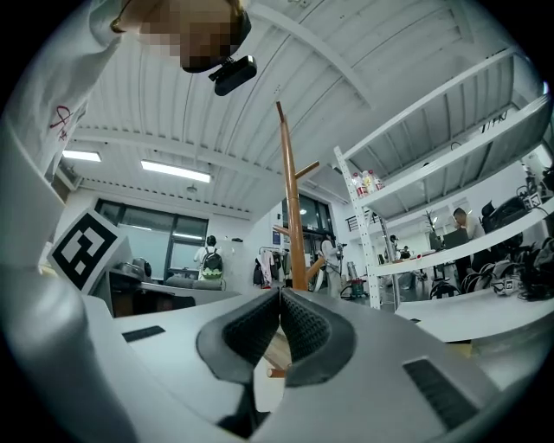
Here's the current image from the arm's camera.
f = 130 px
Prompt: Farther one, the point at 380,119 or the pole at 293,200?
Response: point at 380,119

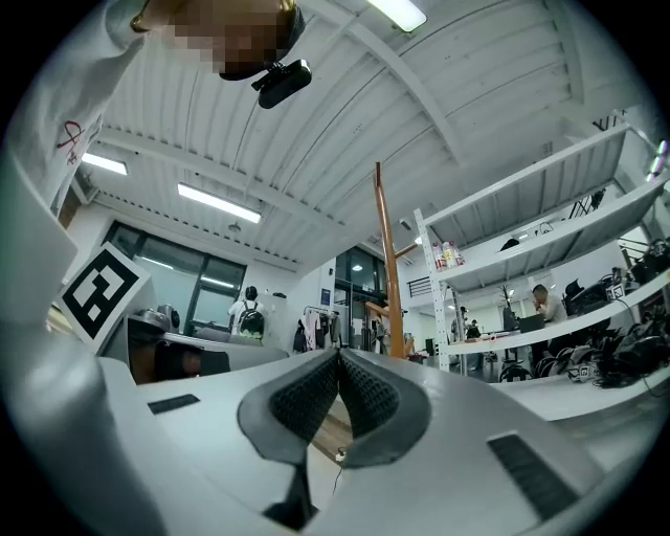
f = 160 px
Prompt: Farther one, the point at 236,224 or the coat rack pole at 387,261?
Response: point at 236,224

